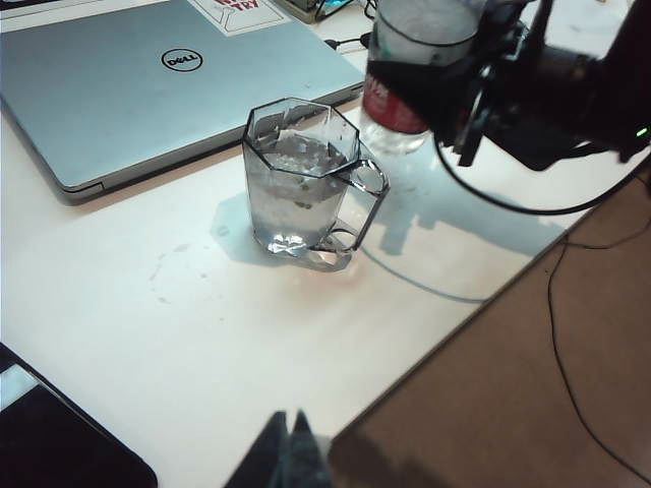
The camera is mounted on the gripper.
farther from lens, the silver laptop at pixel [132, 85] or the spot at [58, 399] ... The silver laptop at pixel [132, 85]
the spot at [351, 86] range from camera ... 0.500m
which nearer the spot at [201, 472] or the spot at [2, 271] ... The spot at [201, 472]
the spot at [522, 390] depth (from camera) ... 1.153m
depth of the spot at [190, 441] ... 0.282m
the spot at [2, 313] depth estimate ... 0.308m
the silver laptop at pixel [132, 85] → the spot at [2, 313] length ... 0.235m
